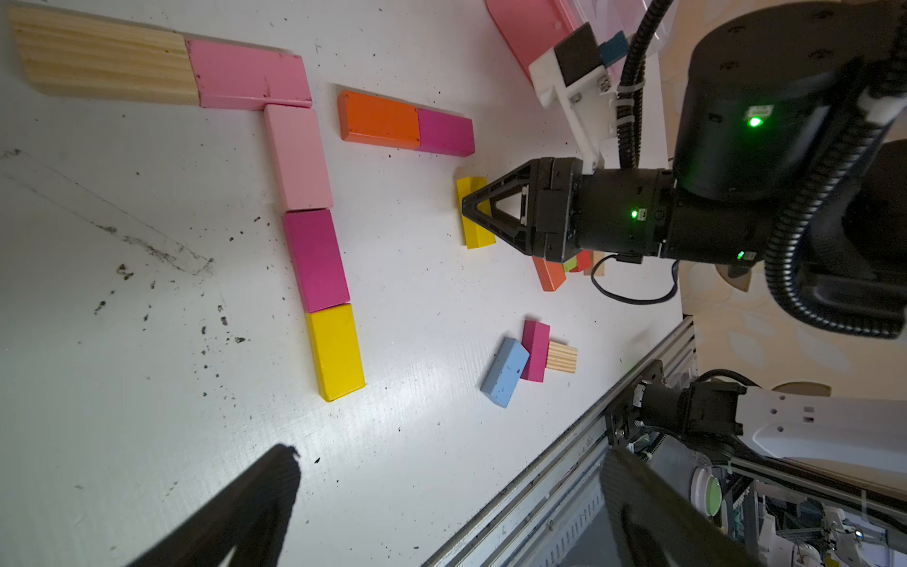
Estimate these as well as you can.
### How wide is the pale pink block @ (297, 150), for grasping purposes (centimetres)?
3.1

### So which is further, the pale pink block @ (297, 150) or the magenta block @ (445, 131)?
magenta block

### Tell which is farther away: the blue block @ (511, 359) or the plain wood block @ (86, 57).
blue block

